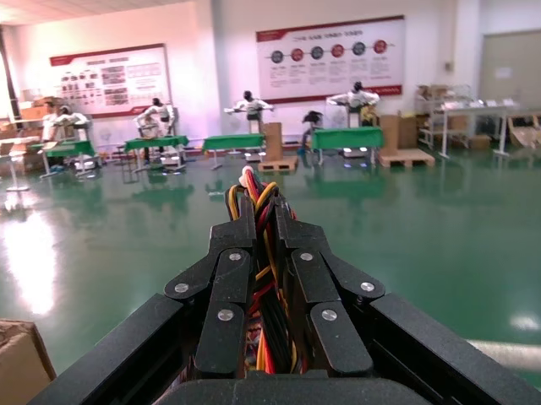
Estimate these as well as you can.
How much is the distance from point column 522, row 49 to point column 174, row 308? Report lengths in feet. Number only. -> 21.1
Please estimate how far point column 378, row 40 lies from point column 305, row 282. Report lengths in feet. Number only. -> 20.8
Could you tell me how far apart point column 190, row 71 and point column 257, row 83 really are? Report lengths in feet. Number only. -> 3.6
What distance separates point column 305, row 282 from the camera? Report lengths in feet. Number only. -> 0.3
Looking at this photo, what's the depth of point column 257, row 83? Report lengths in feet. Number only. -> 19.7
